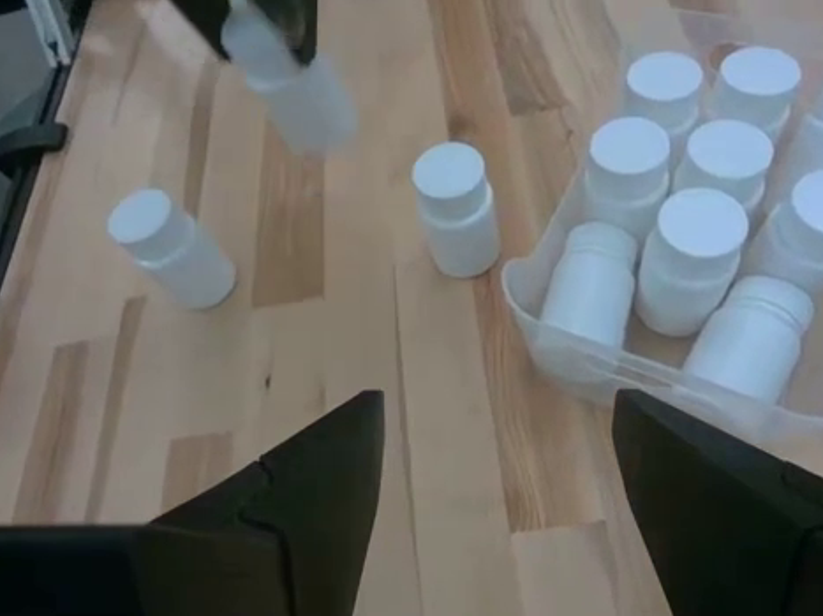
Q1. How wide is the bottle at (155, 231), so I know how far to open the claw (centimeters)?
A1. approx. 3.7 cm

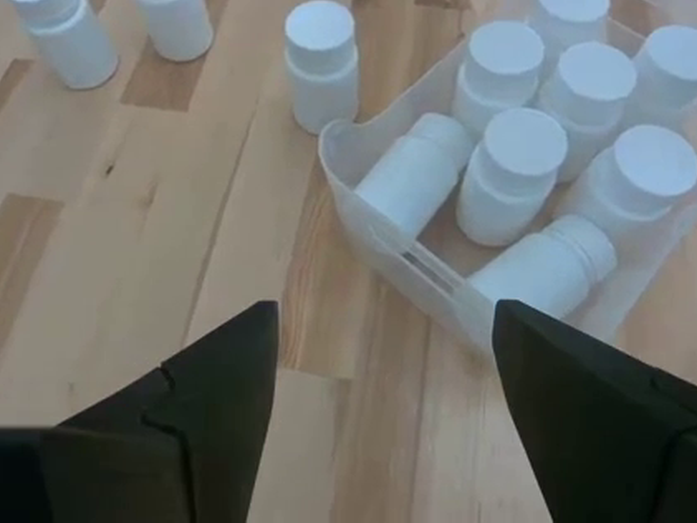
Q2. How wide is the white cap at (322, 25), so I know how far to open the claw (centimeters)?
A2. approx. 3.4 cm

